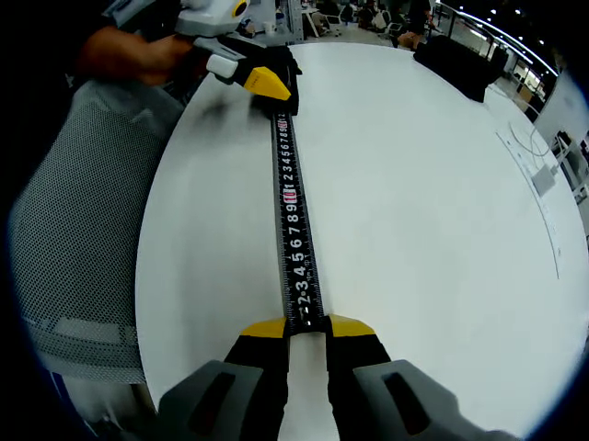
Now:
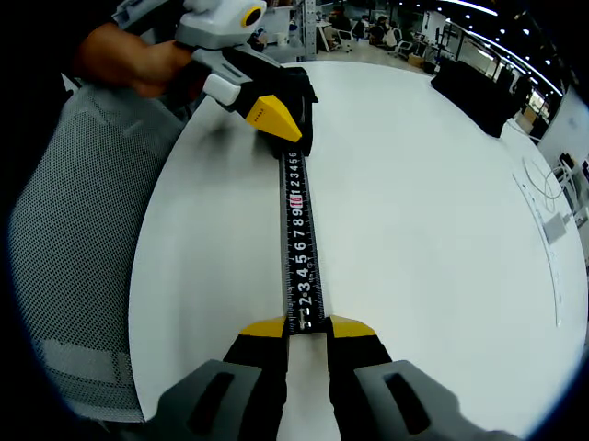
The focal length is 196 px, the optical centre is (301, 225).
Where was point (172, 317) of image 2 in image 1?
[176, 261]
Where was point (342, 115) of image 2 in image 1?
[327, 86]
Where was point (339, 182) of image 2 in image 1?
[323, 135]
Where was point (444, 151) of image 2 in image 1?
[424, 111]
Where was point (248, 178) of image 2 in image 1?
[244, 139]
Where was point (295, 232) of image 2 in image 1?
[285, 170]
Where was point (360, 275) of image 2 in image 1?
[345, 205]
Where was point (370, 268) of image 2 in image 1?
[354, 199]
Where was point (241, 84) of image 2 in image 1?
[238, 60]
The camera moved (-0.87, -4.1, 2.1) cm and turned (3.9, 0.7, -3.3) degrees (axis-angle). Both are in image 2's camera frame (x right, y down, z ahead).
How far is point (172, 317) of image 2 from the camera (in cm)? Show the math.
In image 1: (176, 261)
Lens distortion: too large to triangulate
Depth ≈ 12.5 cm
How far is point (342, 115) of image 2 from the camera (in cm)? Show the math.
In image 1: (327, 86)
Lens distortion: too large to triangulate
Depth ≈ 23.6 cm
